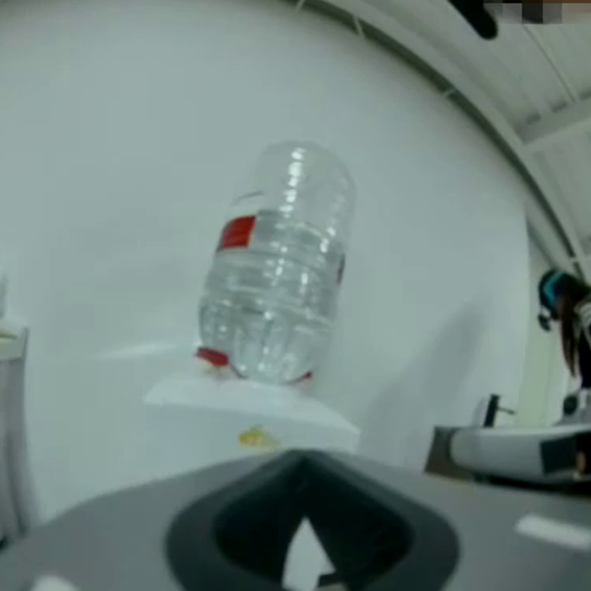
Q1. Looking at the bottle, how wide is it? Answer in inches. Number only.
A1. 8.4

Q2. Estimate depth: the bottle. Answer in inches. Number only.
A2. 13.5

